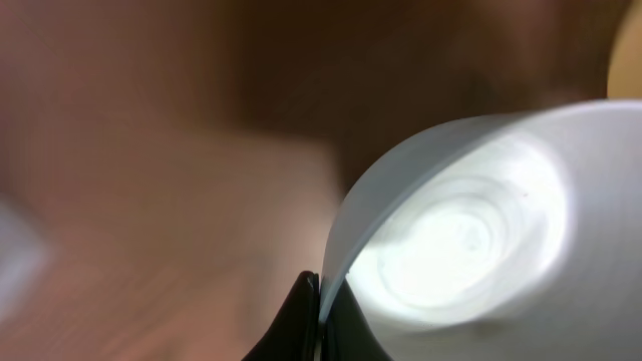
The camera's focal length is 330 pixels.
Depth reading at the spot at x=44, y=166?
[A] 0.39 m [B] 0.17 m [C] 0.26 m [D] 0.12 m
=> [B]
How far is the spot at x=576, y=22 from where the picture was taken?
[A] 0.23 m [B] 0.13 m [C] 0.42 m
=> [B]
At what distance from the camera does the spot at x=215, y=199 appear?
[A] 0.10 m [B] 0.17 m [C] 0.29 m [D] 0.06 m
=> [B]
depth from camera for the spot at x=135, y=167
[A] 0.10 m [B] 0.17 m
=> [B]
Of the spot at x=61, y=181 and the spot at x=311, y=59, which lies nearer to the camera?
[A] the spot at x=311, y=59 [B] the spot at x=61, y=181
=> [A]
